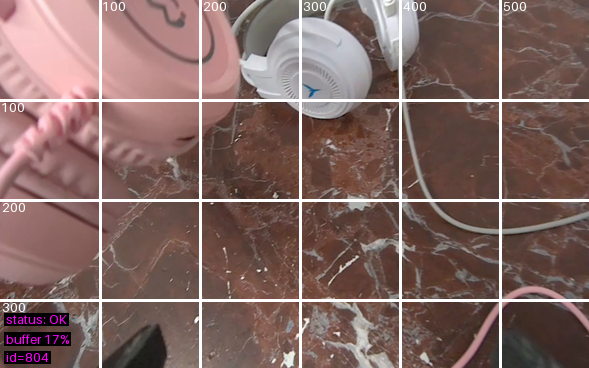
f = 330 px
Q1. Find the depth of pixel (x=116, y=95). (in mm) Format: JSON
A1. {"value_mm": 118}

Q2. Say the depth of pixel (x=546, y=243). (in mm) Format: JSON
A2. {"value_mm": 234}

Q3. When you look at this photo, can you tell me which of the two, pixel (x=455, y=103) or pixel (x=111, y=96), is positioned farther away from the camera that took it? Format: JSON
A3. {"value": "pixel (x=455, y=103)"}

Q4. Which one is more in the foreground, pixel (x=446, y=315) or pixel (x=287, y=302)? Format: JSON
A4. {"value": "pixel (x=446, y=315)"}

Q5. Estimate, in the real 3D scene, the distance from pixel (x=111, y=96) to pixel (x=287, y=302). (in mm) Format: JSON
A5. {"value_mm": 200}

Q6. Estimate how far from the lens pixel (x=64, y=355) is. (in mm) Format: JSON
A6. {"value_mm": 307}

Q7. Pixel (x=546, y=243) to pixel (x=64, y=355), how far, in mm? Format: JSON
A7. {"value_mm": 391}

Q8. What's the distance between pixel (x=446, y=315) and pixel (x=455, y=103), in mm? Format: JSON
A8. {"value_mm": 185}

